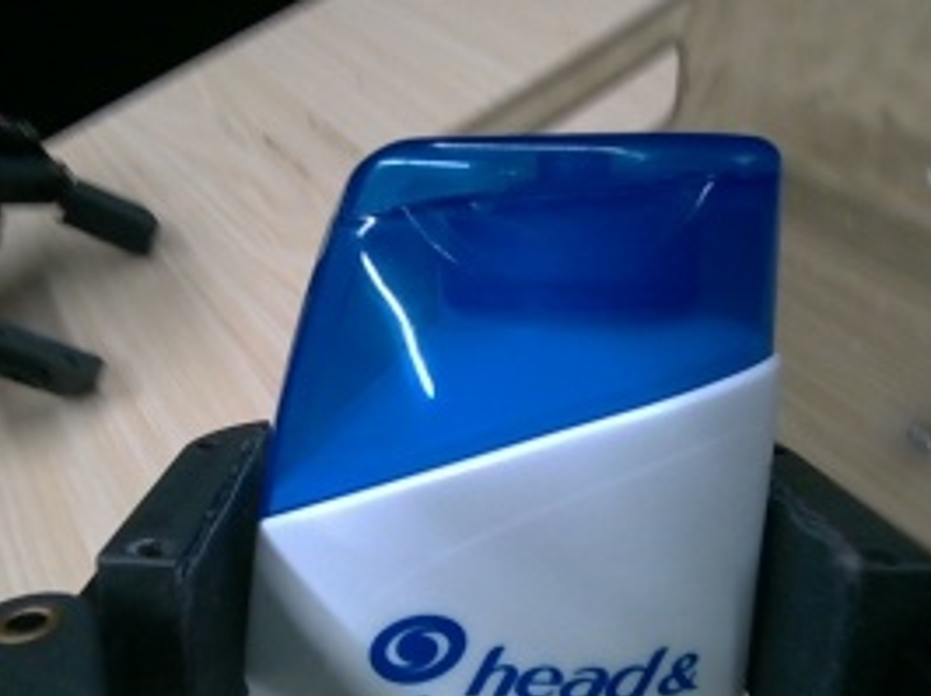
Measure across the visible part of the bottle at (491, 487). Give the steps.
Actual span: about 5.1 cm
Opposite edges: (269, 475), (765, 502)
Span in pixels = sqrt((765 - 269)^2 + (502 - 475)^2) = 497 px
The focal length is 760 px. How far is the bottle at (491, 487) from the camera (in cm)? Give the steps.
Depth = focal length * actual span / span in pixels = 760 * 5.1 / 497 = 7.8 cm
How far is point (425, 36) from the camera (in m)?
0.40
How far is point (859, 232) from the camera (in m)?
0.25
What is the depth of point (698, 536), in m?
0.07
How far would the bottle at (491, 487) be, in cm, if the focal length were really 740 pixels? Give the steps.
Depth = focal length * actual span / span in pixels = 740 * 5.1 / 497 = 7.6 cm
